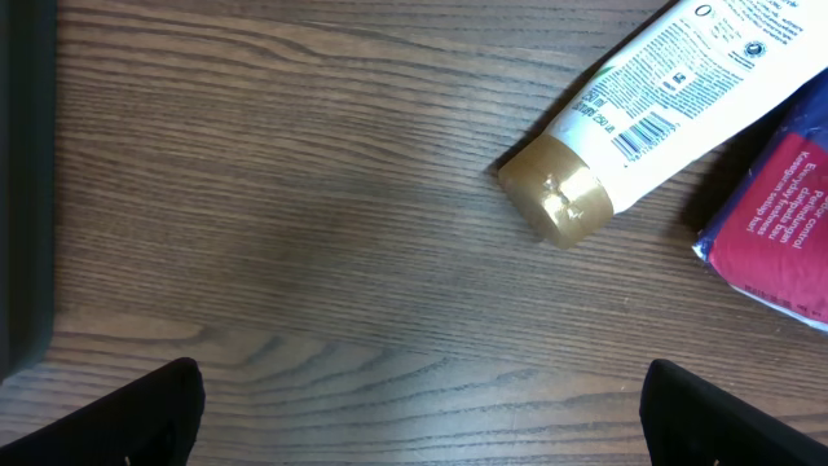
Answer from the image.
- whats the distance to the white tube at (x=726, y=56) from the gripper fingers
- Around 18.4 centimetres
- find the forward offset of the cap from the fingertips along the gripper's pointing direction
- Around 8.9 centimetres
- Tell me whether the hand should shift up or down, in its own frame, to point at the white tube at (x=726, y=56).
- Up
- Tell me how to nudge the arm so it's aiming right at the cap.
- 5.9 centimetres to the right, 1.1 centimetres up
